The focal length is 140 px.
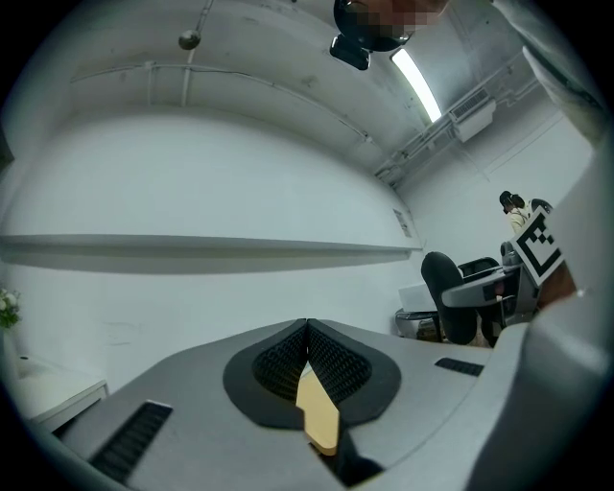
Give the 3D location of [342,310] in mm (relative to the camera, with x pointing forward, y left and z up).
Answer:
(1089, -284, -515)

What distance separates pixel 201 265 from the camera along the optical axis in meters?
0.72

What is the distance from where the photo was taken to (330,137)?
1.72 meters

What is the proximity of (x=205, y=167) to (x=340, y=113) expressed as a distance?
171.9cm

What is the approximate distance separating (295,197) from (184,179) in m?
0.77

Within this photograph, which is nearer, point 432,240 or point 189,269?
point 189,269

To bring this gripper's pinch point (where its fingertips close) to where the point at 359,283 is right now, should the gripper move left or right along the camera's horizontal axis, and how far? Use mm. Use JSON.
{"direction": "right", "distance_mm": 479}

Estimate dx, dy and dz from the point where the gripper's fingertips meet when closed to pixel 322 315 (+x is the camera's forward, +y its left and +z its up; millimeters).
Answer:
(876, -102, -445)

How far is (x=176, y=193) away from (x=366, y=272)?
1.65 metres

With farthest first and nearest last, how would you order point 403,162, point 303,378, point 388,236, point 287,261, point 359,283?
point 403,162
point 388,236
point 359,283
point 287,261
point 303,378

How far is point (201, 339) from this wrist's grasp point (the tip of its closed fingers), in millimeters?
849

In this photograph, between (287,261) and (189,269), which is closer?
(189,269)

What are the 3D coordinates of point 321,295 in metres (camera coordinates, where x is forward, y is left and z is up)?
(1.041, -0.106, -0.370)

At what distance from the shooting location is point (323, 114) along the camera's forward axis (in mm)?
1421

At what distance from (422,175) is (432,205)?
0.69m

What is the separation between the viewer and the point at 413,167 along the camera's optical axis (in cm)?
236.8

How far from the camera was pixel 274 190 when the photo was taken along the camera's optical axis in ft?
3.34

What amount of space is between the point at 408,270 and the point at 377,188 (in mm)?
1416

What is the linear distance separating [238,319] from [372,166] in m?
2.87

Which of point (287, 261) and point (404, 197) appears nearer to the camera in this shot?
point (287, 261)

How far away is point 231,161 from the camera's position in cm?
90.7

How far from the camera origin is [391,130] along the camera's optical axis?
1681 millimetres

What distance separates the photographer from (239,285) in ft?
2.59

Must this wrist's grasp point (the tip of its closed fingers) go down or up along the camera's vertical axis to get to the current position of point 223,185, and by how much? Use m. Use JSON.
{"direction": "up", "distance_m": 0.439}

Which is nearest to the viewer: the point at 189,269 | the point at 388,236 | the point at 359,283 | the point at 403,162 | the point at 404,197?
the point at 189,269

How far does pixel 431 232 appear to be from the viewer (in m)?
2.43

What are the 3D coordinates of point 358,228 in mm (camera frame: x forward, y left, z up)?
(1395, -507, 176)
